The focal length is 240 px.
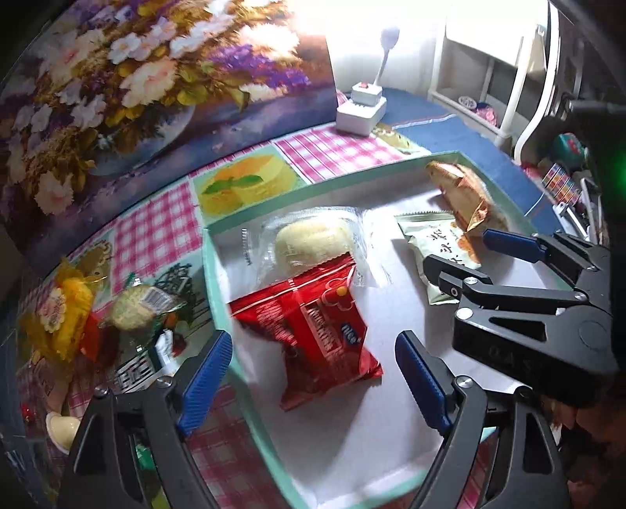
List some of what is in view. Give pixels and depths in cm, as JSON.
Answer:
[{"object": "red snack packet", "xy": [317, 329], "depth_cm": 11.8}, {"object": "mint-rimmed tray", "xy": [219, 289], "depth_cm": 17.0}]

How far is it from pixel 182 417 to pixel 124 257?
0.806ft

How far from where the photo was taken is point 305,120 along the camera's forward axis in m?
0.30

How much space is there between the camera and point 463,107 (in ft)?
1.18

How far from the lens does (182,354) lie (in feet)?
0.54

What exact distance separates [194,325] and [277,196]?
0.422 feet

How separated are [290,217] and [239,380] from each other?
0.12 meters

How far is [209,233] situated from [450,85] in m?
0.71

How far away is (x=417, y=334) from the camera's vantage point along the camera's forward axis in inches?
6.30

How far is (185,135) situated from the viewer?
244mm

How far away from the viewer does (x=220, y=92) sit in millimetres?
228

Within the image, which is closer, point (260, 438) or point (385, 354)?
point (260, 438)

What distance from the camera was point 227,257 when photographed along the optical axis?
200 millimetres

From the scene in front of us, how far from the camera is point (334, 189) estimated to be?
211mm

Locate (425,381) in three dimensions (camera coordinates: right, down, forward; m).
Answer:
(0.044, 0.043, 0.078)

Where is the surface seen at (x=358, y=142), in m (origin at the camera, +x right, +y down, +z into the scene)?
(0.062, -0.170, 0.286)

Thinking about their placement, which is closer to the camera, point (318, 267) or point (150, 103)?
point (318, 267)

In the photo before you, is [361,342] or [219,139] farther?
[219,139]
